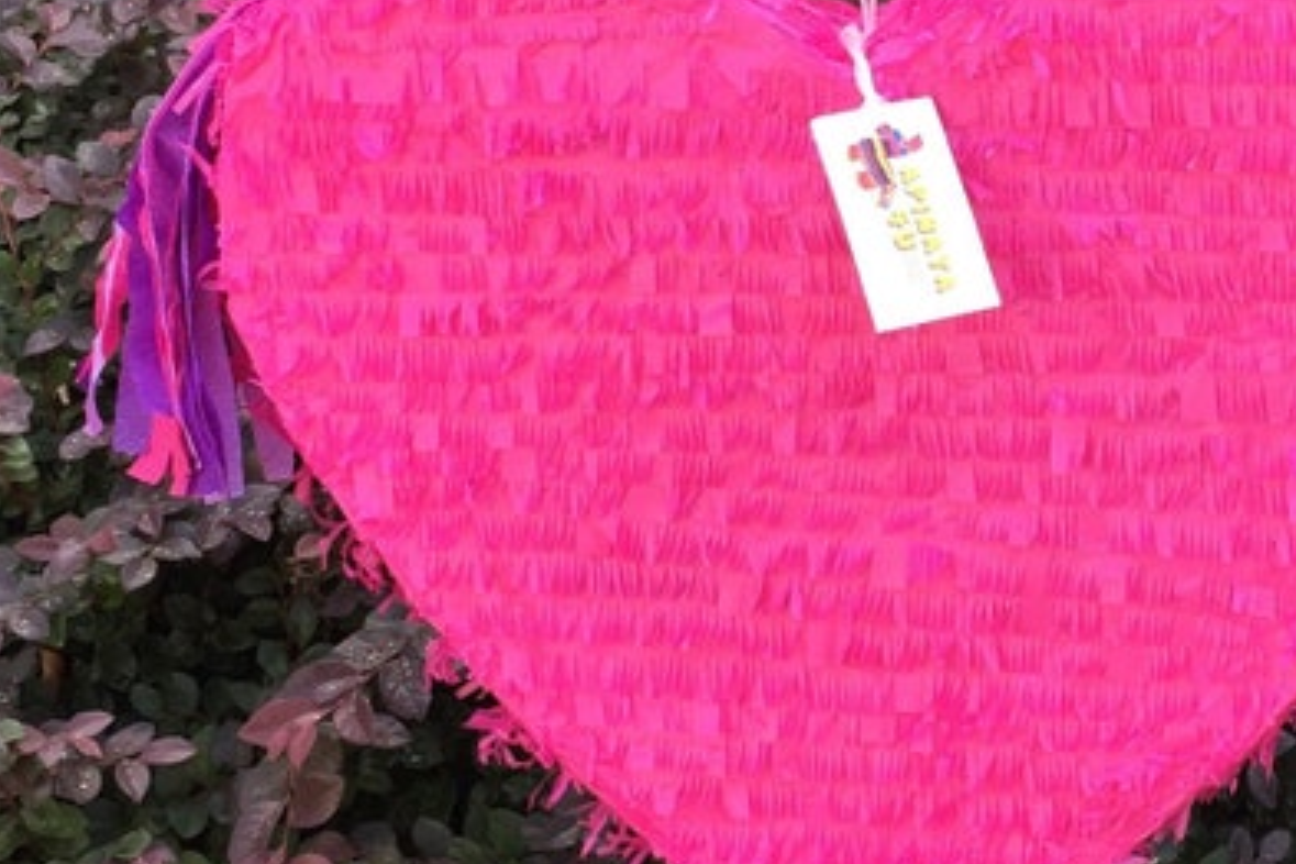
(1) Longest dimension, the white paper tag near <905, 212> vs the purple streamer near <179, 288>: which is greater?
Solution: The purple streamer
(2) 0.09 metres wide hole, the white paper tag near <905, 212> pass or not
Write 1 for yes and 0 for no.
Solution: 1
